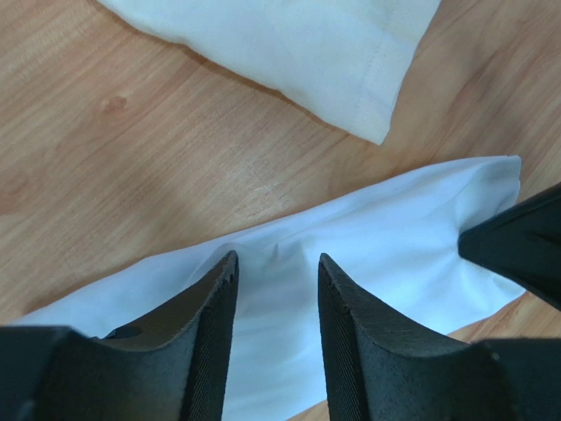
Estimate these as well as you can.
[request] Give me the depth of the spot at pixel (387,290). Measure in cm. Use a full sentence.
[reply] From the viewpoint of this photo, the spot at pixel (387,290) is 17 cm away.
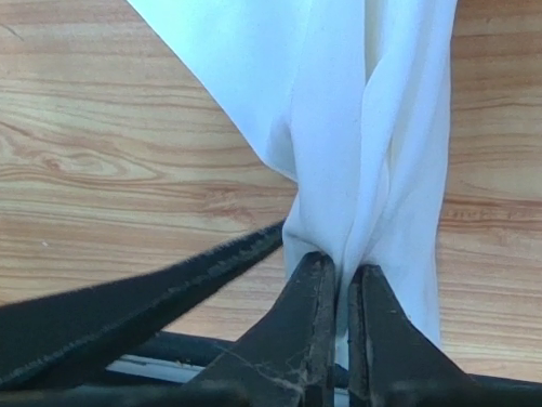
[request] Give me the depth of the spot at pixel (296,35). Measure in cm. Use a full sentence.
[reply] From the viewpoint of this photo, the spot at pixel (296,35) is 18 cm away.
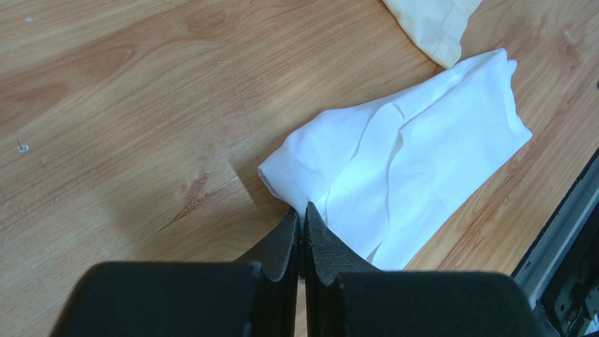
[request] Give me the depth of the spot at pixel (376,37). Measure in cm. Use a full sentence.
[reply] From the viewpoint of this photo, the spot at pixel (376,37) is 18 cm away.
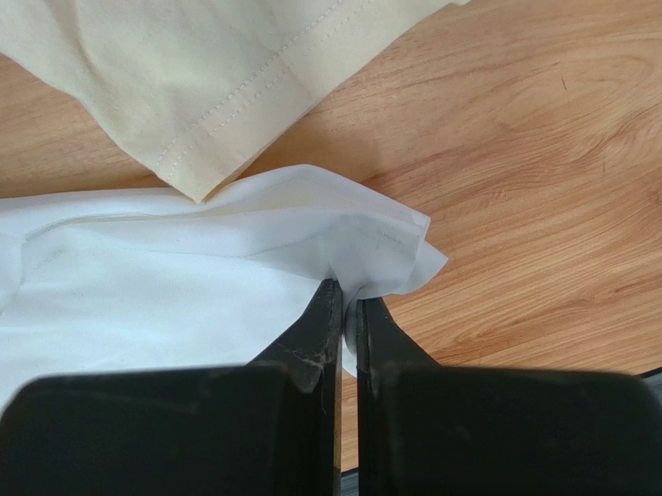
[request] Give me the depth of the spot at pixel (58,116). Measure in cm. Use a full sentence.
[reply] From the viewpoint of this photo, the spot at pixel (58,116) is 13 cm away.
